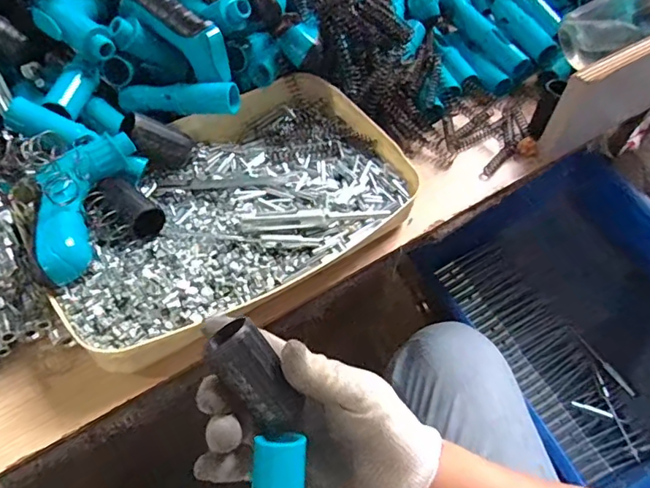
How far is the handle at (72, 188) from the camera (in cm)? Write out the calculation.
Edges: (125, 134), (44, 275)
Actual size: about 13.3 cm
Size in the image = sqrt((125 - 44)^2 + (275 - 134)^2) = 163 px
Focal length: about 500 px
Distance = focal length * actual size / size in the image = 500 * 13.3 / 163 = 40.8 cm
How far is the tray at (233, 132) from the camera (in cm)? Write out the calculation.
Edges: (54, 310), (374, 122)
Actual size: about 34.7 cm
Size in the image = sqrt((374 - 54)^2 + (310 - 122)^2) = 371 px
Distance = focal length * actual size / size in the image = 500 * 34.7 / 371 = 46.8 cm
